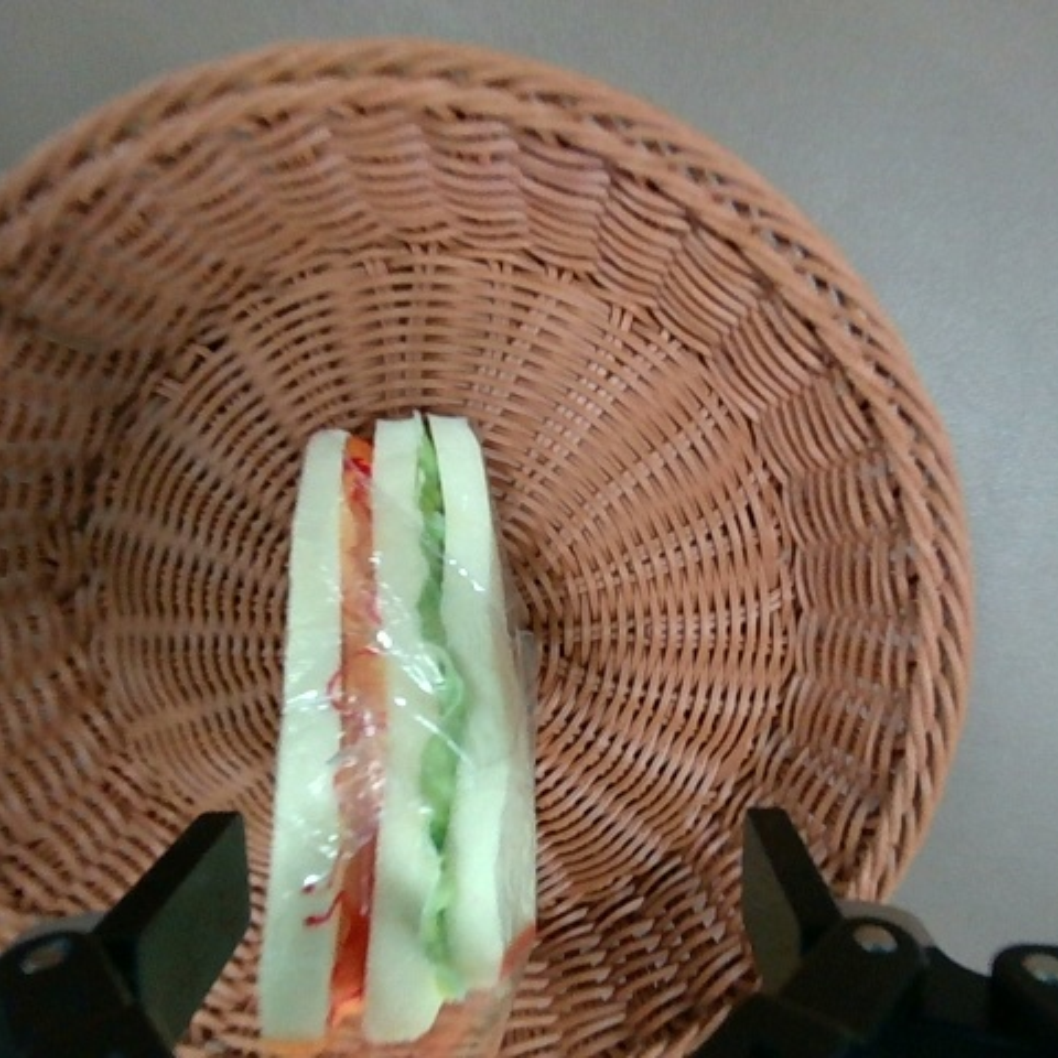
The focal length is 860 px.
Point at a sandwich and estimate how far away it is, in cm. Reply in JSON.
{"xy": [400, 750], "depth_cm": 17.7}
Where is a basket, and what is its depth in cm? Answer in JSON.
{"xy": [776, 554], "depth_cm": 25.7}
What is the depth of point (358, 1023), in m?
0.156
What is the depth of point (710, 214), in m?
0.198
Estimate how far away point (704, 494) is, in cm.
25.2
